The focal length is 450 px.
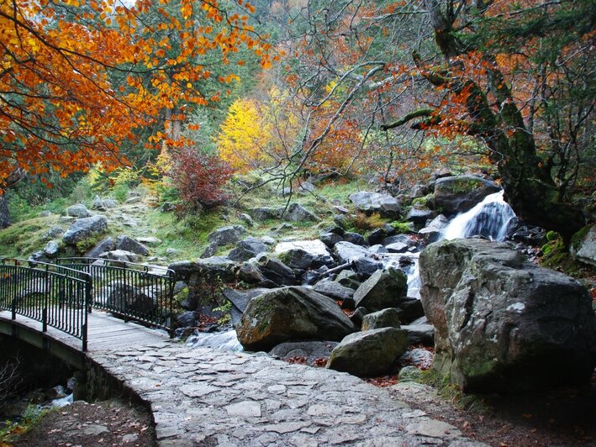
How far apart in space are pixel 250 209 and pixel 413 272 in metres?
8.01

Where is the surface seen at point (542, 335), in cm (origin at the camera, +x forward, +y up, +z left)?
(369, -92, -200)

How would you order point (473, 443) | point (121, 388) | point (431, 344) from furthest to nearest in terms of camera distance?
1. point (431, 344)
2. point (121, 388)
3. point (473, 443)

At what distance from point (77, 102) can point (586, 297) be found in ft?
19.5

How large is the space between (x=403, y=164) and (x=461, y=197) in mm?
6696

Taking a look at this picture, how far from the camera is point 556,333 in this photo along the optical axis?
12.2ft

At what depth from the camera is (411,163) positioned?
32.3 ft

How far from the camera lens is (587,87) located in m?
6.00

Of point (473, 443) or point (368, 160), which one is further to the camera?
point (368, 160)

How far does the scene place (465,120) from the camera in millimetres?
7602

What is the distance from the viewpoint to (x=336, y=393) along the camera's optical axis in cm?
485

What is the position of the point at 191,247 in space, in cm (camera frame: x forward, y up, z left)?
(1519, -81, 361)

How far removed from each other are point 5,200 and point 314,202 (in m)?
13.6

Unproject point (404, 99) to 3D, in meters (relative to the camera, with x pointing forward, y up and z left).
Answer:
(11.63, 3.20, -2.76)

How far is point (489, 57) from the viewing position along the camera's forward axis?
714cm

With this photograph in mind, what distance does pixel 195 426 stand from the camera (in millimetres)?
4078

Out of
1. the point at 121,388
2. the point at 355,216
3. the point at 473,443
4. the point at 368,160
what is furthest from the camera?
the point at 355,216

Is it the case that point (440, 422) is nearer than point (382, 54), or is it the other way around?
point (440, 422)

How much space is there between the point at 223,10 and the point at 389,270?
19.4 ft

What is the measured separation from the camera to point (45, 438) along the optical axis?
14.1 feet

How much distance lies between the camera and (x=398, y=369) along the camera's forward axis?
6.00 m

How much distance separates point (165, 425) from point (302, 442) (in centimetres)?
131

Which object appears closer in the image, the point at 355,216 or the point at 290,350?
the point at 290,350
